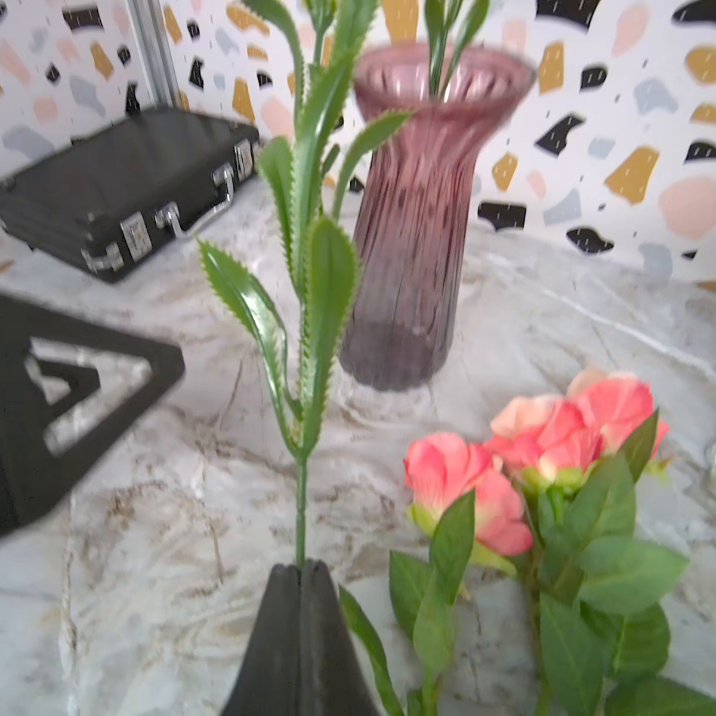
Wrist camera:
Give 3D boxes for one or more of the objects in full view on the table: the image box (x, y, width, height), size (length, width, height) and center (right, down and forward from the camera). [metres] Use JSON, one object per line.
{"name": "pink artificial flower", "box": [485, 399, 118, 84], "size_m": [0.063, 0.037, 0.057], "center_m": [0.120, 0.065, 0.295]}

